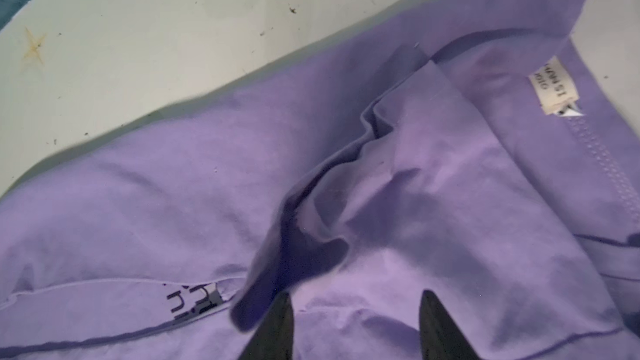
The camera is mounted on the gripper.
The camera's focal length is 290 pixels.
Side of the lilac cloth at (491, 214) with respect to the end effector: left or right?
(A) left (B) right
Answer: (B) right
how much further does the gripper need to advance to be level with the lilac cloth
(A) 13.0cm (B) 6.0cm
Answer: (B) 6.0cm
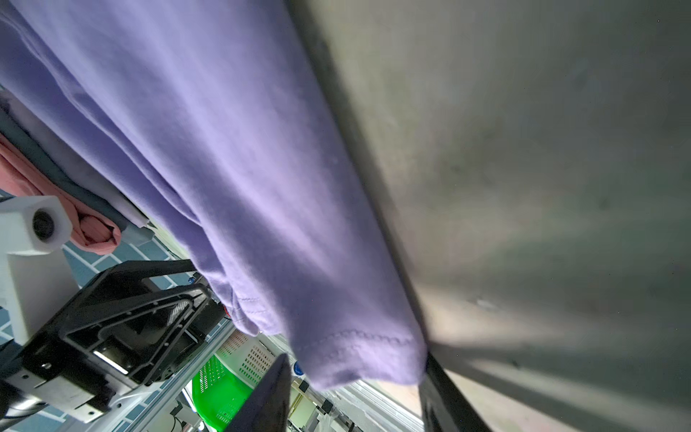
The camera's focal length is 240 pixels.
Side of the lilac cloth at (195, 86) with respect to the end effector: left or right?
(A) left (B) right
Answer: (A) left
